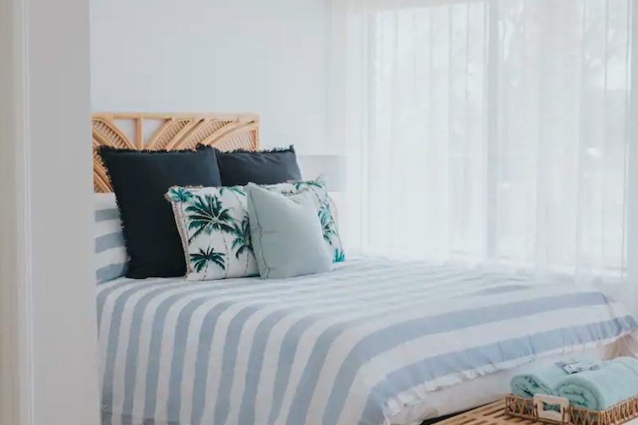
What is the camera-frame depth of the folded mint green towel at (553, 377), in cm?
308.4
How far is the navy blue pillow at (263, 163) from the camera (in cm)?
455.1
